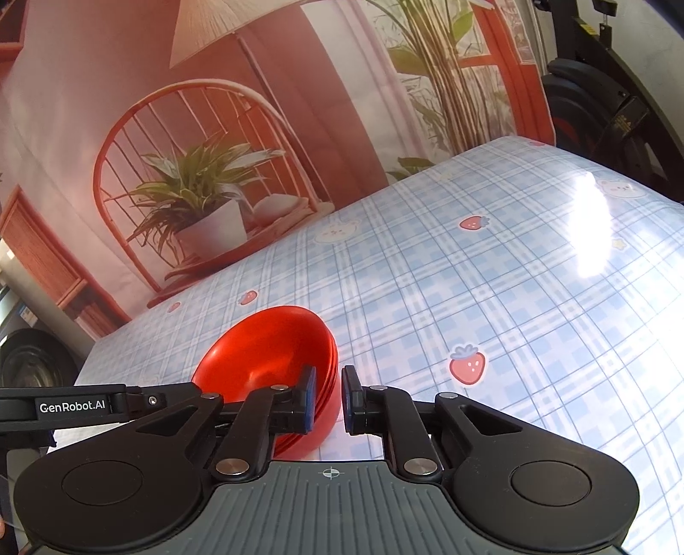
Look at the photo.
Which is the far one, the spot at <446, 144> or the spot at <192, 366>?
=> The spot at <446, 144>.
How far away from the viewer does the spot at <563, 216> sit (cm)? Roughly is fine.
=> 24 cm.
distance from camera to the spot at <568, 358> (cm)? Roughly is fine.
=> 16 cm.
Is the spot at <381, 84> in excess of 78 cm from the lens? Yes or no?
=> No.
